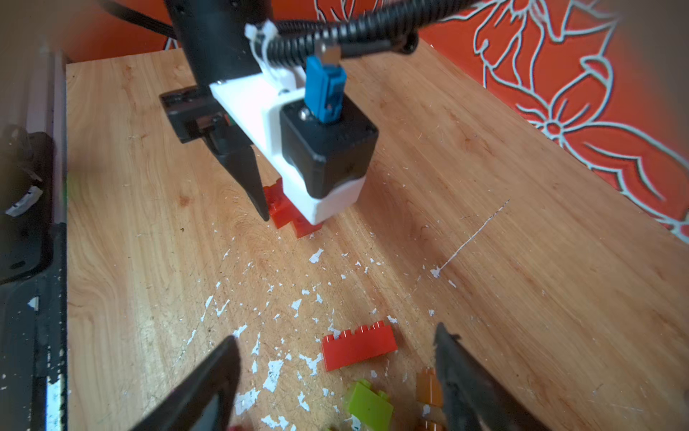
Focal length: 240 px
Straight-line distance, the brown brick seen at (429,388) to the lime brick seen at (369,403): 5 cm.
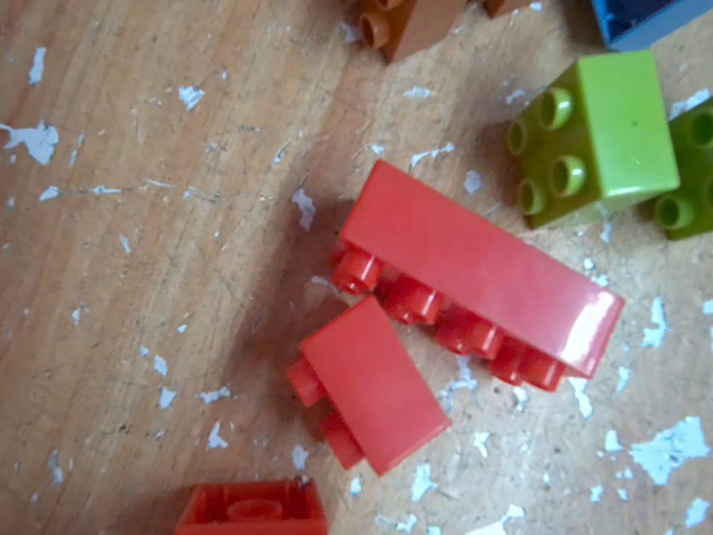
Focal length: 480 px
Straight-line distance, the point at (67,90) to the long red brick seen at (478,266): 12 cm.
